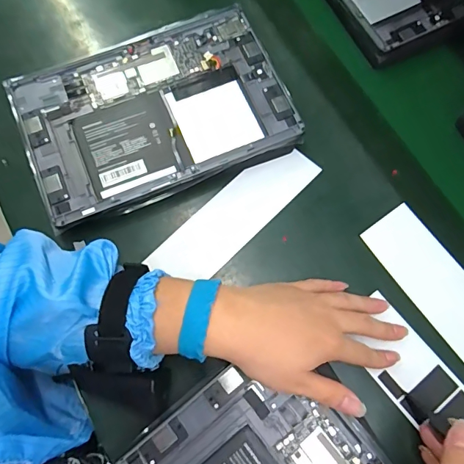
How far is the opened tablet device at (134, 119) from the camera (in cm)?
41.3
